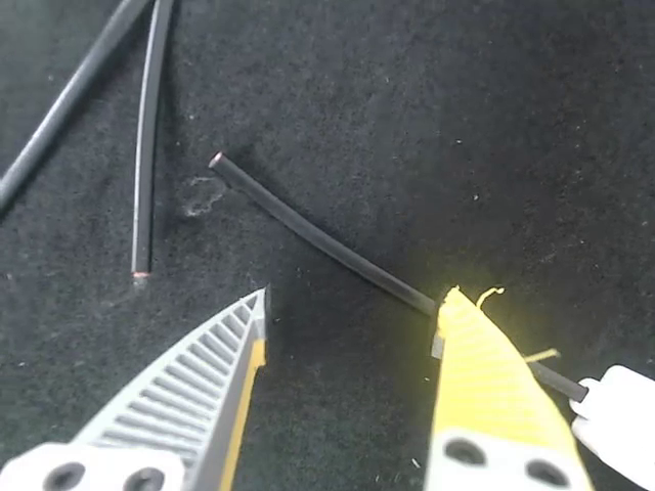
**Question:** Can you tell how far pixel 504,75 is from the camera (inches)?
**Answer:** 5.2 in

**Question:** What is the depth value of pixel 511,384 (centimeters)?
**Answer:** 8.6 cm

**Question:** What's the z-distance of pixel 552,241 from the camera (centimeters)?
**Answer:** 14.0 cm

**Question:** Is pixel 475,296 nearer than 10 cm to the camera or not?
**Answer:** No

